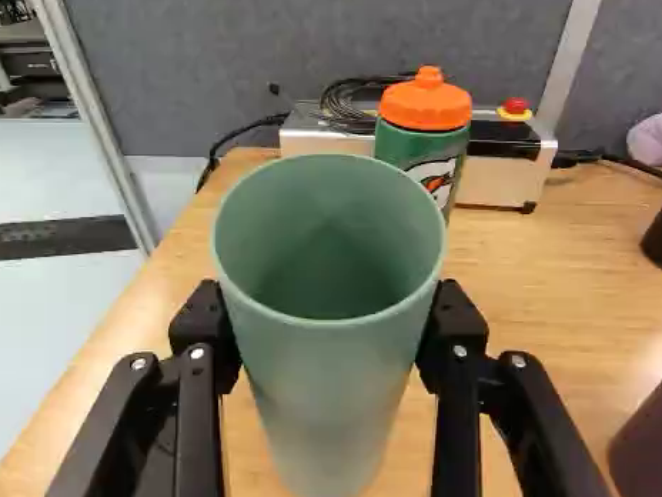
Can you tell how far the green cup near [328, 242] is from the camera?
16.4cm
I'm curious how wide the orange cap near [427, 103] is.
6.4cm
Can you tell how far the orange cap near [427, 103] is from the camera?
23.9cm
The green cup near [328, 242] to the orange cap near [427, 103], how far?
13.5cm
